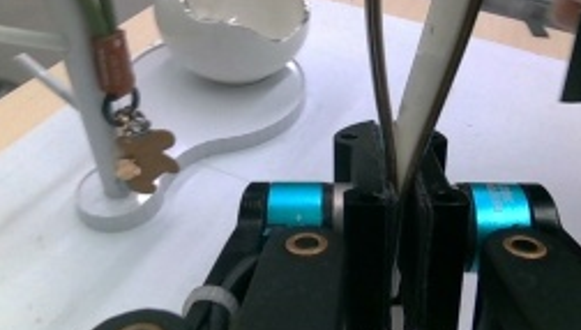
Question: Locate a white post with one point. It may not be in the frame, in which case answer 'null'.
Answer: [61, 12]

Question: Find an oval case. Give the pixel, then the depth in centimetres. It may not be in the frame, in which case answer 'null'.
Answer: null

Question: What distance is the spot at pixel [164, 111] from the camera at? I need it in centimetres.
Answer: 43.1 cm.

